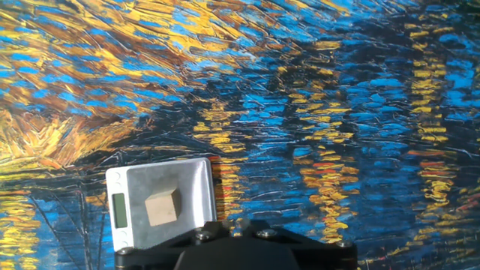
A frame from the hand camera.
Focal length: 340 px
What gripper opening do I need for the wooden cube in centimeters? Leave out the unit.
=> 3.1
